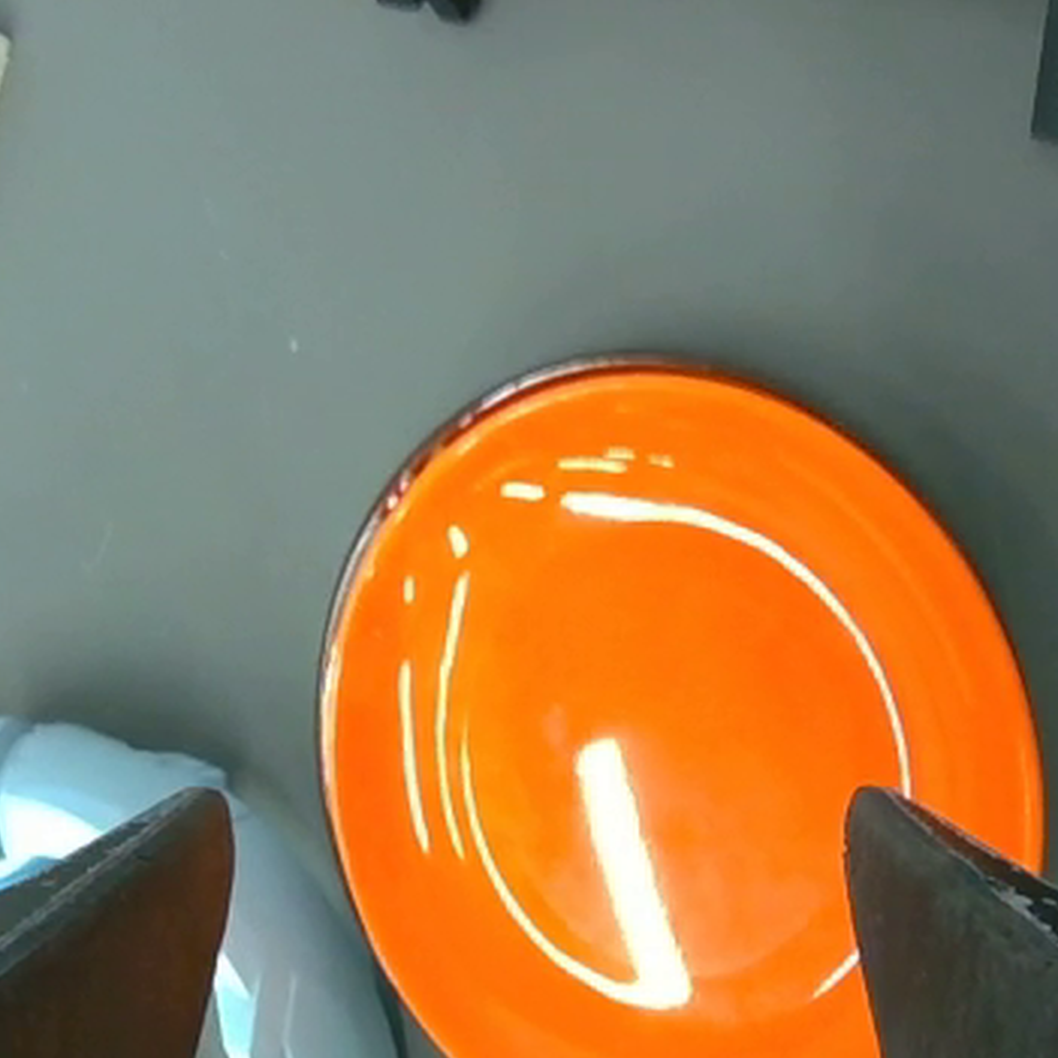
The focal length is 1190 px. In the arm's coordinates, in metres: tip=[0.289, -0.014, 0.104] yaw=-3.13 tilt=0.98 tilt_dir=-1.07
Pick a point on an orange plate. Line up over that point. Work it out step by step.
Orange plate: at (643, 619)
Going straight down, the gripper lands at: (795, 748)
Error right in the picture ≈ -0.031 m
Error up in the picture ≈ 0.023 m
Picture right, in the arm's axes = (cos(yaw), sin(yaw)) = (cos(-3.13), sin(-3.13)) = (-1.000, -0.012)
Picture up, in the arm's axes = (-sin(yaw), cos(yaw)) = (0.012, -1.000)
Move = error right × picture right + error up × picture up = -0.031 × (-1.000, -0.012) + 0.023 × (0.012, -1.000) = (0.031, -0.023) m
New position = tip + move = (0.289, -0.014) + (0.031, -0.023) = (0.320, -0.037) m
Length of the move = √(0.031² + (-0.023)²) = 0.039 m
Lined up before moving (within 0.02 m)? 0.039 ≥ 0.02, so no
